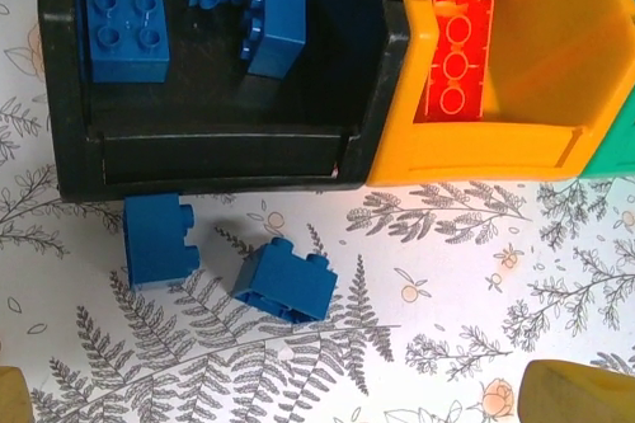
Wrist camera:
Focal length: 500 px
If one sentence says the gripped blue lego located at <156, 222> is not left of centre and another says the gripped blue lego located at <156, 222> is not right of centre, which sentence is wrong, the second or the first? The first
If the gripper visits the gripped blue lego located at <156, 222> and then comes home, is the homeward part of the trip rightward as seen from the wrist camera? Yes
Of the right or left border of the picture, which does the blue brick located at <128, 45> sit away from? Right
